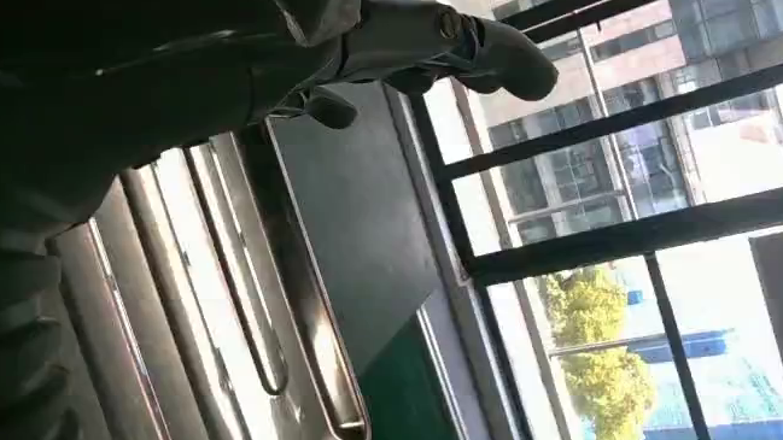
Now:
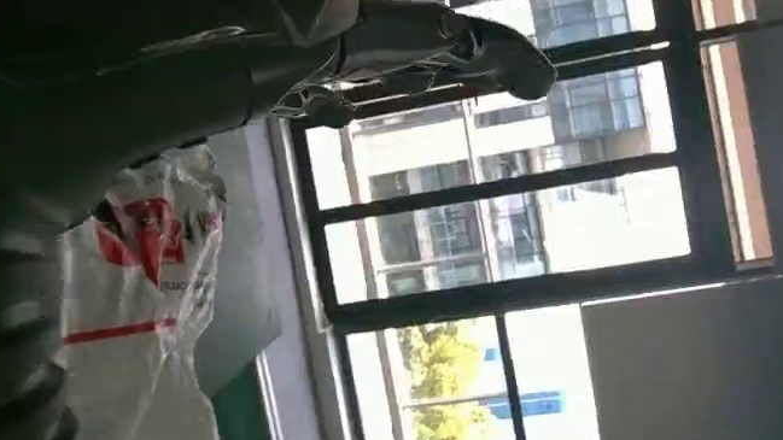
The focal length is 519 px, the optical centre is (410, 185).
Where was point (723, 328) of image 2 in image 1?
out of view
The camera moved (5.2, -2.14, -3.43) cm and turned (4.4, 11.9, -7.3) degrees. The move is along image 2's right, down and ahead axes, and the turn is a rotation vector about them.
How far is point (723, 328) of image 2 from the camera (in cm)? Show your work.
Match in image 1: out of view, so can't triangulate
Depth by eye ≈ 167.0 cm
